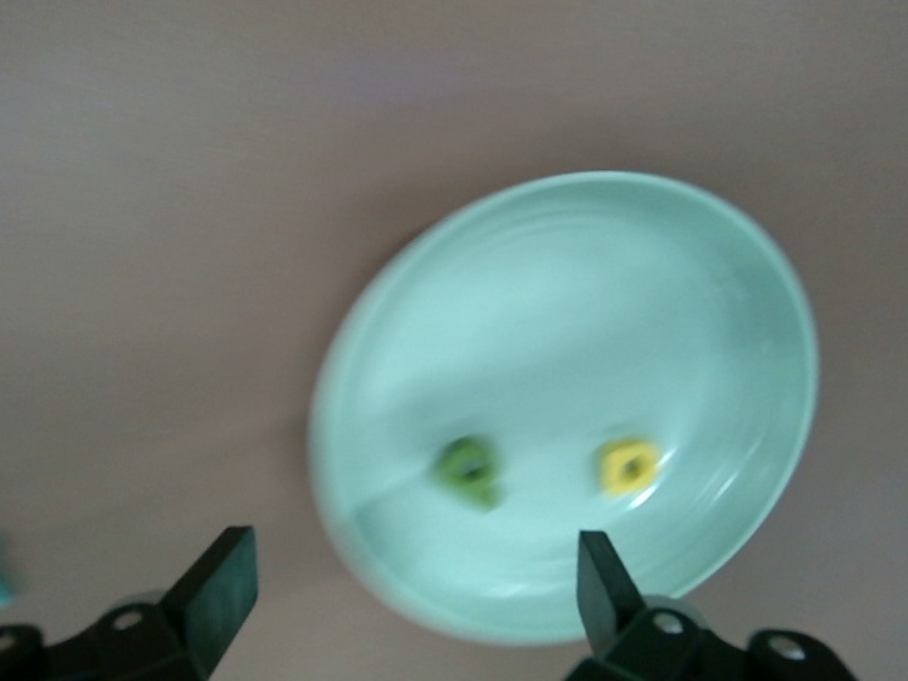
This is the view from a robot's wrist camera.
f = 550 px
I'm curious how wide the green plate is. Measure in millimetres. 211
